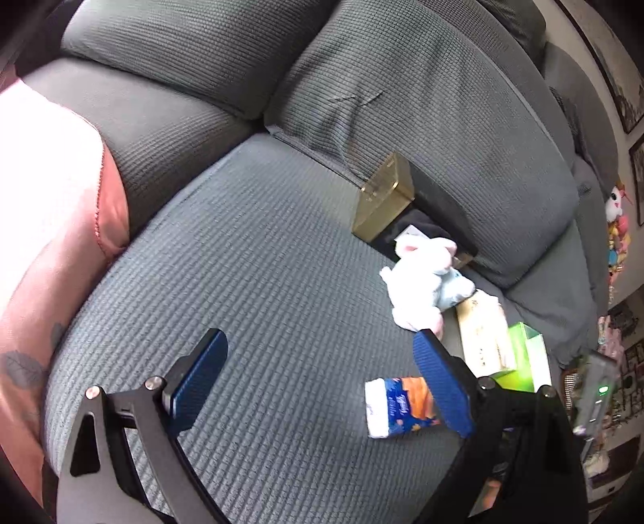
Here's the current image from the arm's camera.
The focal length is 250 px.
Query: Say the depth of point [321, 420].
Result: Approx. 17.0cm.
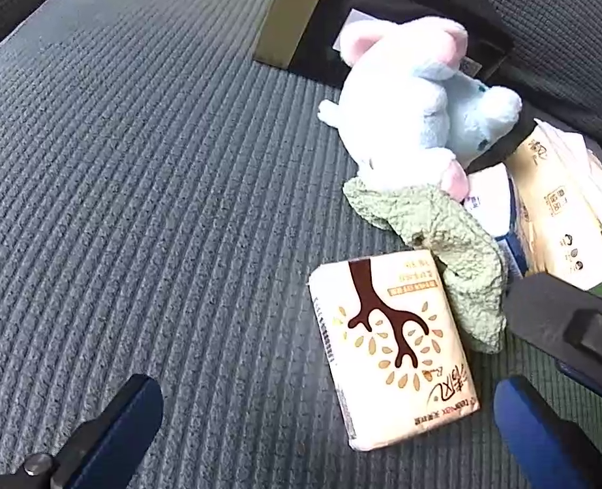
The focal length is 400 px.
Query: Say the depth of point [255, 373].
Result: Approx. 15.4cm.
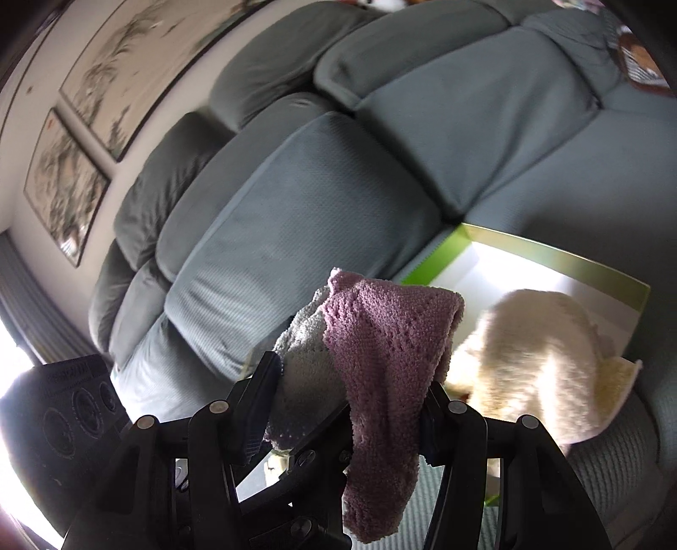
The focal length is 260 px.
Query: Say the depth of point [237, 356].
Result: Approx. 61.4cm.
